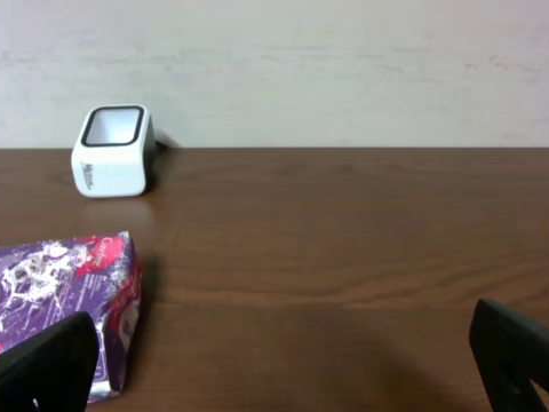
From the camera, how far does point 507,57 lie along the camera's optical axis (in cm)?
53.5

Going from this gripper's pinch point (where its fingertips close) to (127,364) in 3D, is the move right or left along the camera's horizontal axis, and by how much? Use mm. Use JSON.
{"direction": "left", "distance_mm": 108}

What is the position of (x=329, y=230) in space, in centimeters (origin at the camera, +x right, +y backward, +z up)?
(6.2, -41.3, -2.7)

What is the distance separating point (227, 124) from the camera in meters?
0.59

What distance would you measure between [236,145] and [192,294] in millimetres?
334

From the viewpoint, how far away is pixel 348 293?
1.082 feet

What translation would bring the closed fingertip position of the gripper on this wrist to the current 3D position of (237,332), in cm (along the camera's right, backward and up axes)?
(-3.0, -20.1, -6.6)

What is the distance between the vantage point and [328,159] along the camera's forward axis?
0.57 m

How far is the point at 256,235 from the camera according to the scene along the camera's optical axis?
40.6 cm

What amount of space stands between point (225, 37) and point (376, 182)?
296 millimetres

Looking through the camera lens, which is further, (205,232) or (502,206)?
(502,206)

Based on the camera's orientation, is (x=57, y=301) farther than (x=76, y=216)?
No

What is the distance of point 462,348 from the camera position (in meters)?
0.28

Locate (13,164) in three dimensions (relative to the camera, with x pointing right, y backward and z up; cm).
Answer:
(-40.5, -57.2, 6.5)

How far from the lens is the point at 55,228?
1.386 ft

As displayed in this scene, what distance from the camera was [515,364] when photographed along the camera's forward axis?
78mm

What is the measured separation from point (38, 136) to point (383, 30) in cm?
57.0

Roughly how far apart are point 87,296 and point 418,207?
0.36m

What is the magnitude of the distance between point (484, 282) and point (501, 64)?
371 mm

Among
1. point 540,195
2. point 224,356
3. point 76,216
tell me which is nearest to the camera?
point 224,356

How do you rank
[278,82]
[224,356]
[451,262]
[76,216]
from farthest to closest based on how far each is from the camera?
[278,82], [76,216], [451,262], [224,356]

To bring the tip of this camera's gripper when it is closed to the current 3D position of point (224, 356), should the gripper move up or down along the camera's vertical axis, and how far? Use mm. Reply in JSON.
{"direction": "down", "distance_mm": 78}

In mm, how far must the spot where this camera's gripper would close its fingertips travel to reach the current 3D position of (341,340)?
212

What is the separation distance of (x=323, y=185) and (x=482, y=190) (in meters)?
0.21

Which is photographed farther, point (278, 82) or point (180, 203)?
point (278, 82)

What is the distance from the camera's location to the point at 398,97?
1.862ft

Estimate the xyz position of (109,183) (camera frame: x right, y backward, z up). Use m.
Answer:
(-0.208, -0.466, 0.028)
